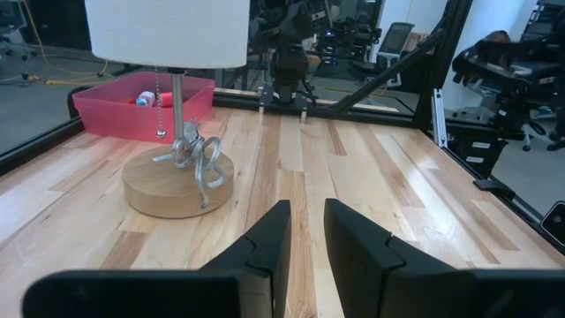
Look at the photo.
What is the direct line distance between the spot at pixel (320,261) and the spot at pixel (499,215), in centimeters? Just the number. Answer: 30.8
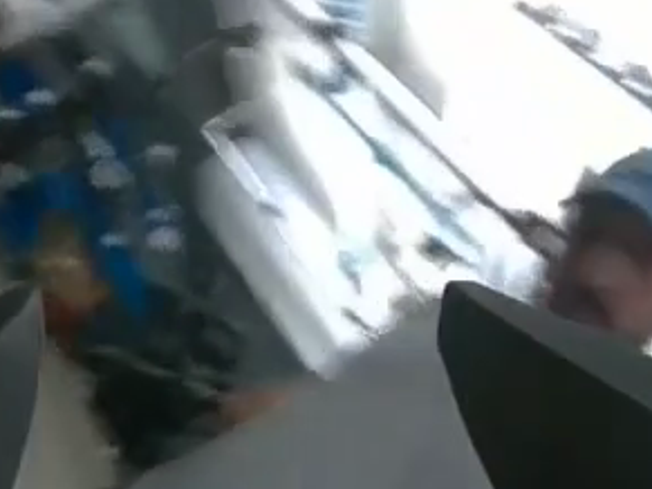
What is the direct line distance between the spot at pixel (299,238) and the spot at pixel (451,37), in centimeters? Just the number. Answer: 194.8
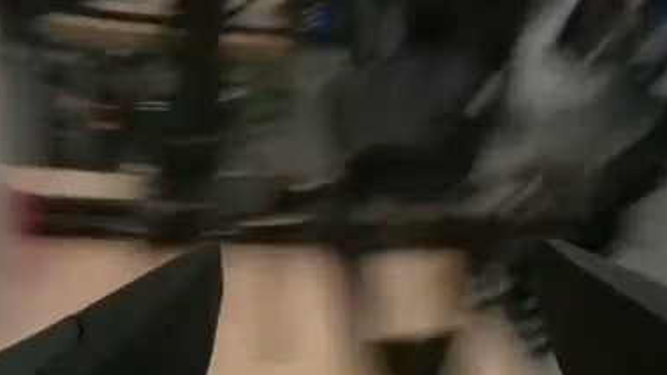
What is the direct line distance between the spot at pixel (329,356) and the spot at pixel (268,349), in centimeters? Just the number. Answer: 6.4
